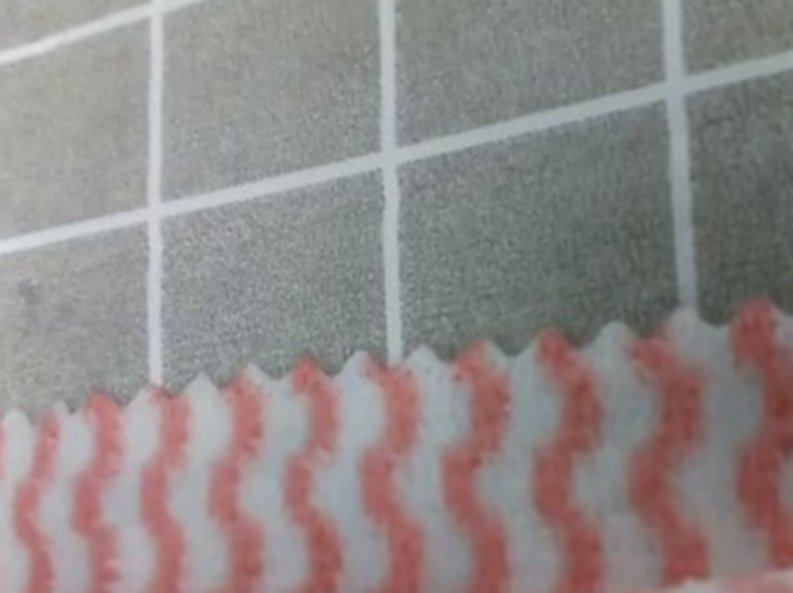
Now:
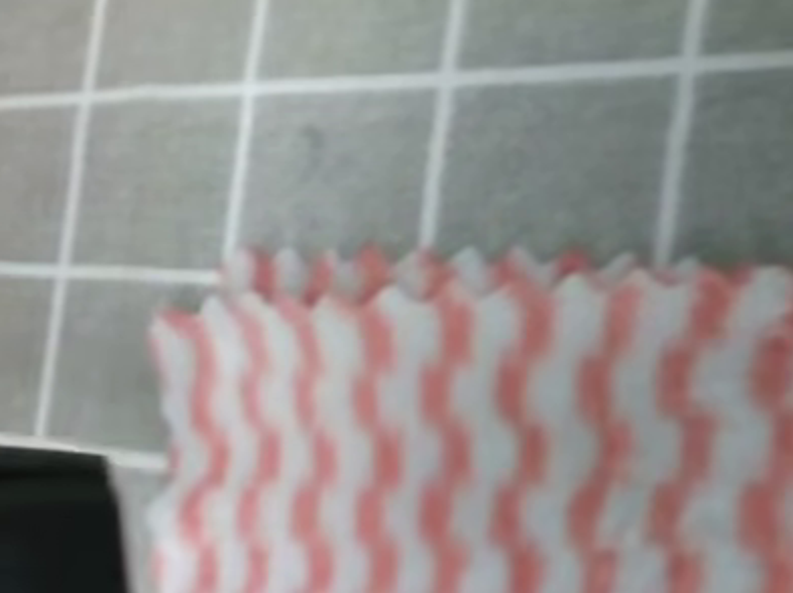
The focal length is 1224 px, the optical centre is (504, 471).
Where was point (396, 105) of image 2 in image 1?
[108, 247]
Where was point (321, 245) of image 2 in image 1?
[48, 400]
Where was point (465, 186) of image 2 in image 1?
[187, 315]
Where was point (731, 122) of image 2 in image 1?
[440, 204]
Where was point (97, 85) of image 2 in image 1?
out of view
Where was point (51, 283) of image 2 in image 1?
out of view
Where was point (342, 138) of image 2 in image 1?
[57, 289]
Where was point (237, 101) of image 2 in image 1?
out of view
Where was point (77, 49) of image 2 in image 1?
out of view
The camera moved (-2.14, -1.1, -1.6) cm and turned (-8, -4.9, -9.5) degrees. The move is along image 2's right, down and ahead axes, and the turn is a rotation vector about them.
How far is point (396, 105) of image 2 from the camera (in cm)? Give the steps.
Match in image 1: (108, 247)
Lens distortion: small
With the camera's turn undone = (108, 247) rotated by (8, 4.9, 9.5) degrees = (264, 17)
Disparity in x = 264 − 396 = -132 px
Pixels from centre = 264 − 504 = -240 px
Depth = (focal length × move right − pixels from centre × move ahead) / disparity = (1224 × (-2.14) − (-240) × (-1.6)) / (-132) = (-2619.36 − 384) / (-132) = -3003.36 / (-132) = 22.8 cm
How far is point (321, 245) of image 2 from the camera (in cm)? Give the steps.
Match in image 1: (48, 400)
Lens distortion: small
With the camera's turn undone = (48, 400) rotated by (8, 4.9, 9.5) degrees = (187, 165)
Disparity in x = 187 − 321 = -134 px
Pixels from centre = 187 − 504 = -317 px
Depth = (focal length × move right − pixels from centre × move ahead) / disparity = (1224 × (-2.14) − (-317) × (-1.6)) / (-134) = (-2619.36 − 507.2) / (-134) = -3126.56 / (-134) = 23.3 cm
